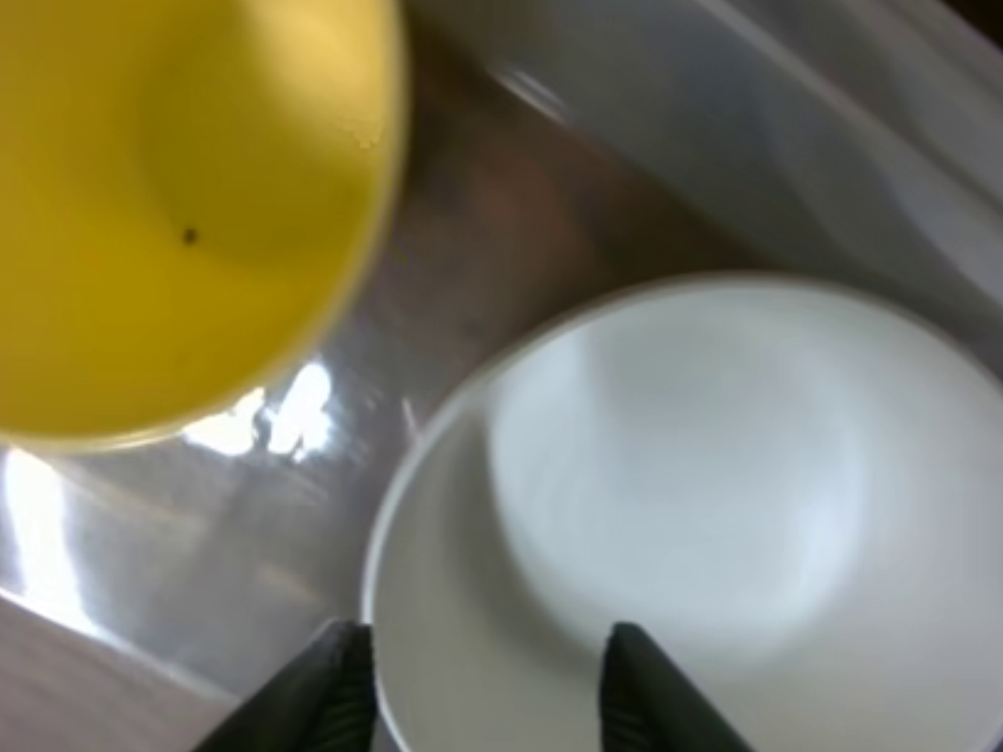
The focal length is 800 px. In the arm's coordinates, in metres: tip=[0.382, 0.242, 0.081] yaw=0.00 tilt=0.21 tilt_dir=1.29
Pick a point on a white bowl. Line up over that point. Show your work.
White bowl: at (735, 469)
Where the gripper would land: (457, 458)
Error right in the picture ~ 0.064 m
Error up in the picture ~ -0.003 m
Picture right, in the arm's axes = (cos(yaw), sin(yaw)) = (cos(0.00), sin(0.00)) = (1.000, 0.000)
Picture up, in the arm's axes = (-sin(yaw), cos(yaw)) = (0.000, 1.000)
Move = error right * picture right + error up * picture up = 0.064 * (1.000, 0.000) + (-0.003) * (0.000, 1.000) = (0.064, -0.003) m
Goal = tip + move = (0.382, 0.242) + (0.064, -0.003) = (0.446, 0.239) m
Length of the move = sqrt(0.064**2 + (-0.003)**2) = 0.064 m
Already lined up (within 0.02 m)? 0.064 >= 0.02, so no
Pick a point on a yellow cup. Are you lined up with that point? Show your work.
Yellow cup: at (50, 151)
Where the gripper would land: (457, 458)
Error right in the picture ~ -0.070 m
Error up in the picture ~ 0.064 m
Picture right, in the arm's axes = (cos(yaw), sin(yaw)) = (cos(0.00), sin(0.00)) = (1.000, 0.000)
Picture up, in the arm's axes = (-sin(yaw), cos(yaw)) = (0.000, 1.000)
Move = error right * picture right + error up * picture up = -0.070 * (1.000, 0.000) + 0.064 * (0.000, 1.000) = (-0.070, 0.064) m
Goal = tip + move = (0.382, 0.242) + (-0.070, 0.064) = (0.312, 0.306) m
Length of the move = sqrt((-0.070)**2 + 0.064**2) = 0.095 m
Lined up (within 0.02 m)? 0.095 >= 0.02, so no
